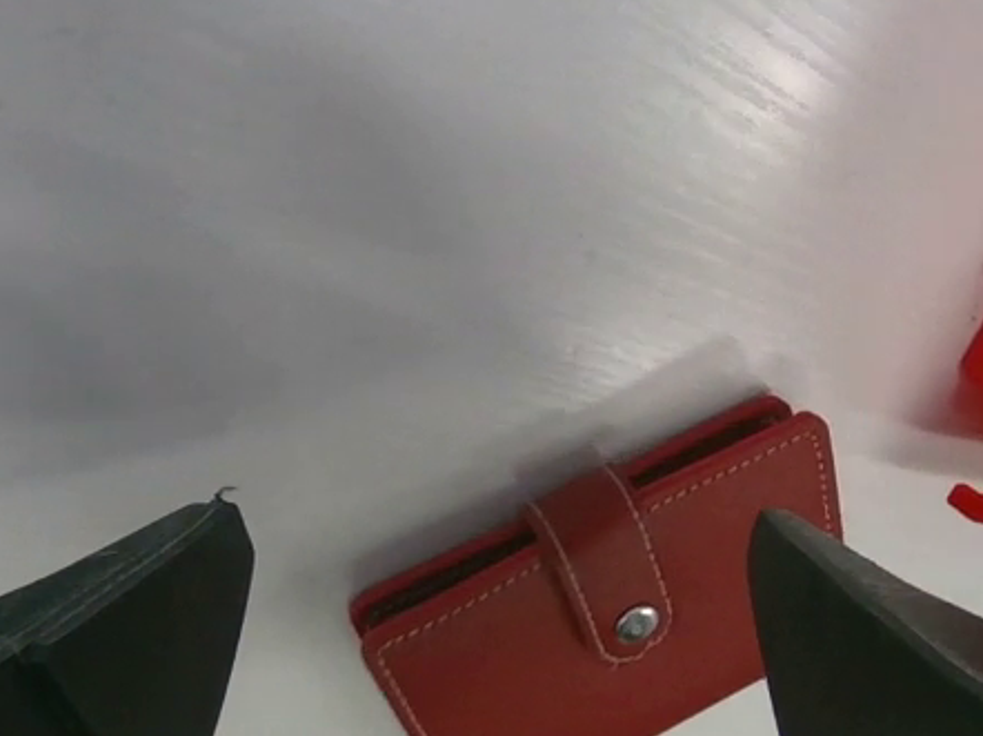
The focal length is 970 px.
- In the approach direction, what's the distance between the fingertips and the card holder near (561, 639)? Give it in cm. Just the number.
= 1.1
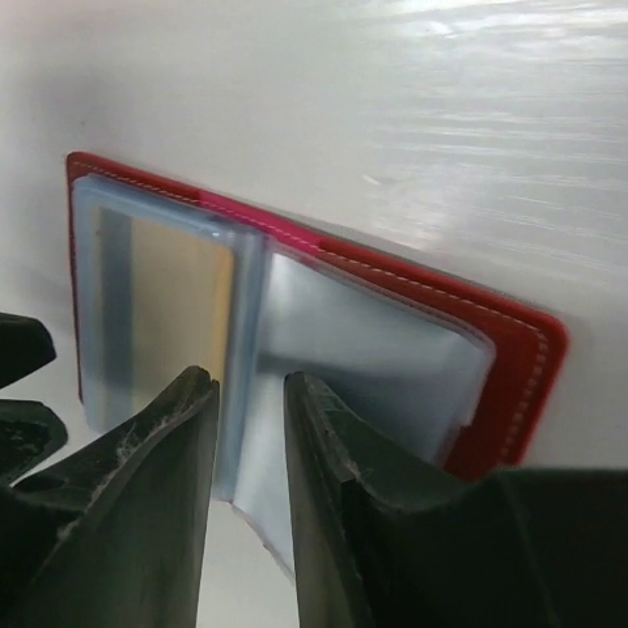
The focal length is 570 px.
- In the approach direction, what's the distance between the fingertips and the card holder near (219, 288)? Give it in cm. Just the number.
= 2.3
